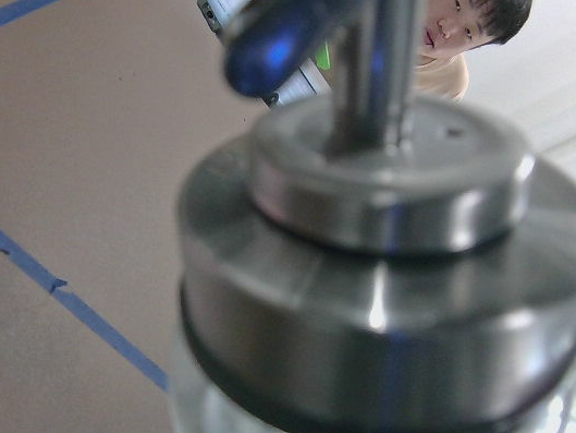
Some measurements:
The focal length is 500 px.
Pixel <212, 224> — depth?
234 mm from the camera.
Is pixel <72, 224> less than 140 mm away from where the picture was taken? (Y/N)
N.
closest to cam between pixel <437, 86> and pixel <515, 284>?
Pixel <515, 284>, I think.
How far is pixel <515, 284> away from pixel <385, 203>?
That's roughly 81 mm.
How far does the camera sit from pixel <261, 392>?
204 mm or so.
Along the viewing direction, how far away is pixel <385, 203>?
Looks like 210 mm.
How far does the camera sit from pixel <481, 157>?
Approximately 247 mm.
